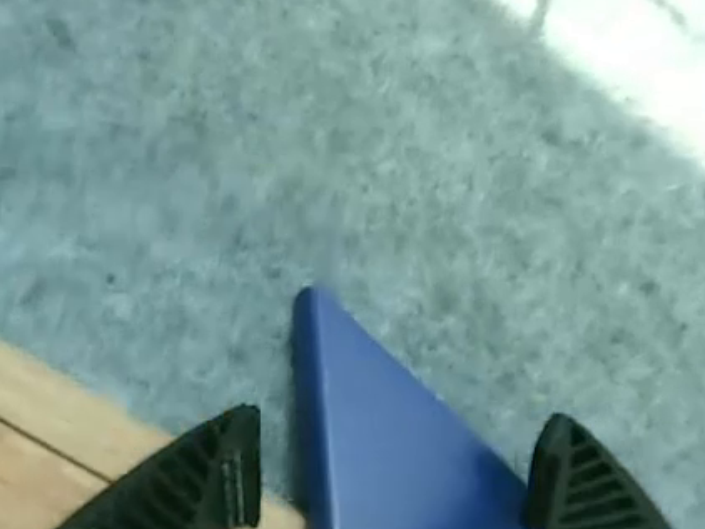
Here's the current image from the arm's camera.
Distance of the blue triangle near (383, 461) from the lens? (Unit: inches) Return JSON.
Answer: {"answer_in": 4.7}
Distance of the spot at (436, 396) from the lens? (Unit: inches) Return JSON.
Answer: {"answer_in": 5.3}
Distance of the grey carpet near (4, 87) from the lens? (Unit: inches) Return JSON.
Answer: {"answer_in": 5.1}
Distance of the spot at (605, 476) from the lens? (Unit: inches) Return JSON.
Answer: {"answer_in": 4.1}
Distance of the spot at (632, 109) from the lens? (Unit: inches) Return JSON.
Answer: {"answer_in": 5.9}
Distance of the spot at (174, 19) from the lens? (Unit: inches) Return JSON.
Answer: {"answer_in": 5.4}
